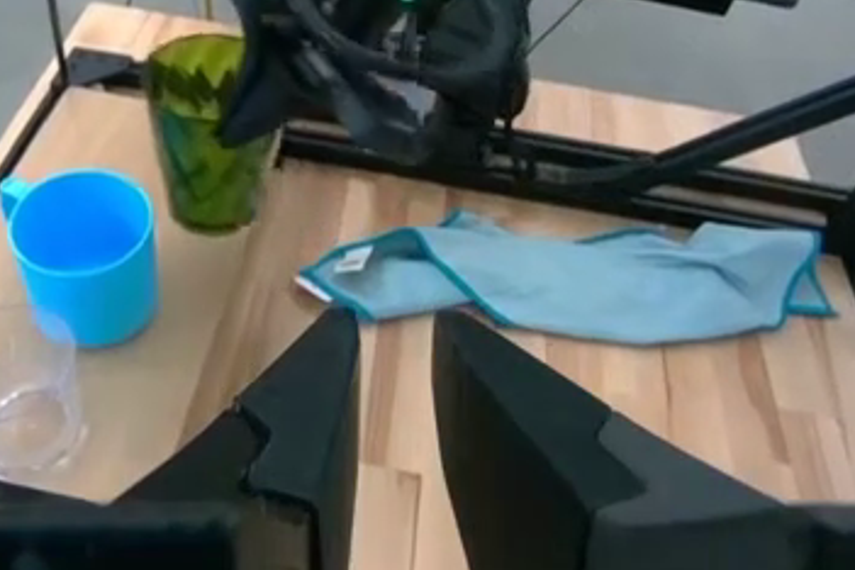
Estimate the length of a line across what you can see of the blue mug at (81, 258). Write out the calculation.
Physical span: about 12.5 cm
Opposite edges: (71, 170), (93, 347)
Span in pixels = sqrt((93 - 71)^2 + (347 - 170)^2) = 178 px
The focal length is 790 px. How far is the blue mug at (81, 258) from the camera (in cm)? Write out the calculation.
Depth = focal length * physical span / span in pixels = 790 * 12.5 / 178 = 55.5 cm
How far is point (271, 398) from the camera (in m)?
0.076
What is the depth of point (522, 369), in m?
0.085
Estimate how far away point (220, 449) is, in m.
0.066
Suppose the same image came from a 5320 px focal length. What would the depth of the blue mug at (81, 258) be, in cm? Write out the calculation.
Depth = focal length * physical span / span in pixels = 5320 * 12.5 / 178 = 373.6 cm
